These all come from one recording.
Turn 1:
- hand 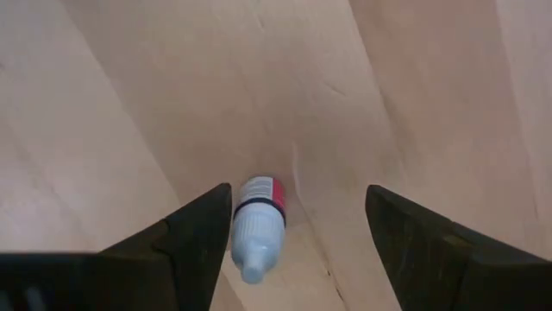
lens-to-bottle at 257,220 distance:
8.5 cm
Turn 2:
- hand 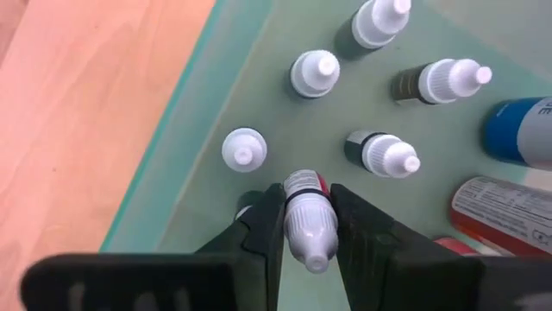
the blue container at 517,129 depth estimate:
13.3 cm
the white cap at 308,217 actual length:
2.4 cm
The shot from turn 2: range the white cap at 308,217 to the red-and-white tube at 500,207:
10.3 cm
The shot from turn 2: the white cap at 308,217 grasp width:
1.5 cm
